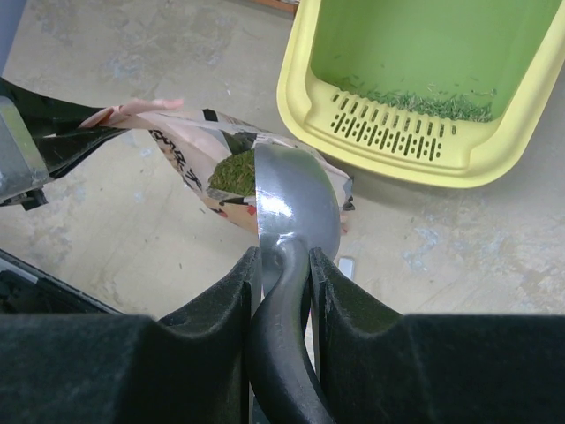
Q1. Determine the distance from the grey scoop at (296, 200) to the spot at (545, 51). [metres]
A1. 0.319 metres

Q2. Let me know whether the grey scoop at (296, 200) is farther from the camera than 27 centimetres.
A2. nope

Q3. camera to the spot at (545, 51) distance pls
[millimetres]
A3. Around 316 millimetres.

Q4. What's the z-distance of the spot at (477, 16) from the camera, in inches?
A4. The camera is 17.2 inches from the spot at (477, 16).

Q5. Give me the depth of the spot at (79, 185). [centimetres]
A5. The camera is 56.4 centimetres from the spot at (79, 185).

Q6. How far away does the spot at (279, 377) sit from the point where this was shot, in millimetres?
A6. It's 77 millimetres away.

